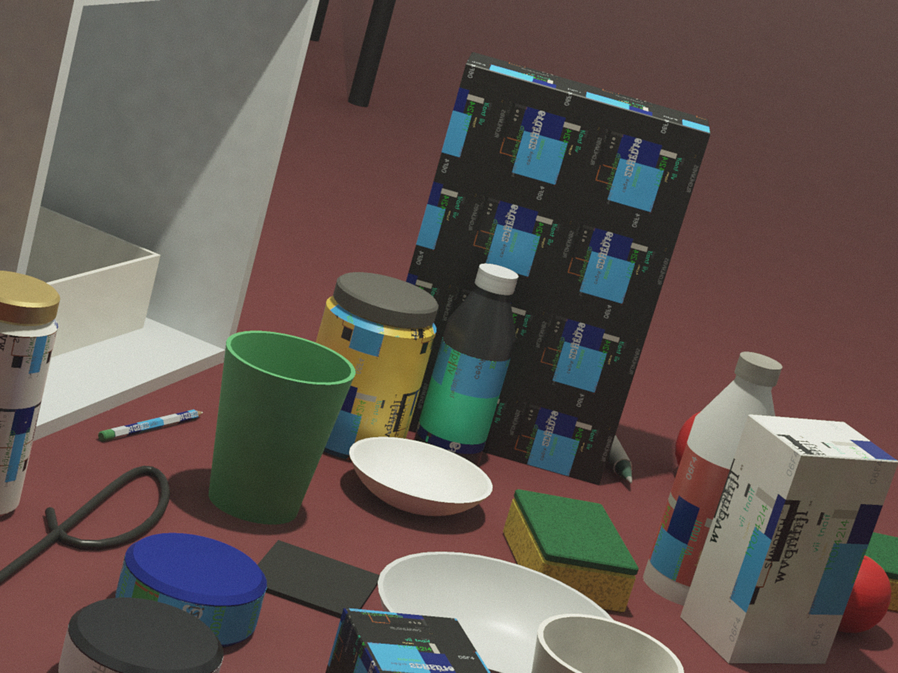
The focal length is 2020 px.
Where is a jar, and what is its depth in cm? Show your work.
Location: (379, 353)
Edge pixels: (344, 457), (391, 277)
Apparent size = √((391 - 344)² + (457 - 277)²) = 186 px
Physical size ≈ 14.0 cm
Distance = focal length · physical size / apparent size = 2020 · 14.0 / 186 = 152.0 cm
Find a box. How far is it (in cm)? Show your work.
Location: (787, 541)
Edge pixels: (747, 663), (829, 421)
Apparent size = √((829 - 747)² + (663 - 421)²) = 256 px
Physical size ≈ 17.1 cm
Distance = focal length · physical size / apparent size = 2020 · 17.1 / 256 = 134.9 cm
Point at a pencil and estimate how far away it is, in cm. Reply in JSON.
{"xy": [148, 425], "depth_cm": 144.1}
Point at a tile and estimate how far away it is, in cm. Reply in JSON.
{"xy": [316, 579], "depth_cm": 128.3}
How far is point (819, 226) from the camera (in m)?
2.735
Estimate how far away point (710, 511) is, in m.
1.387
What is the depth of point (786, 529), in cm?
131.2
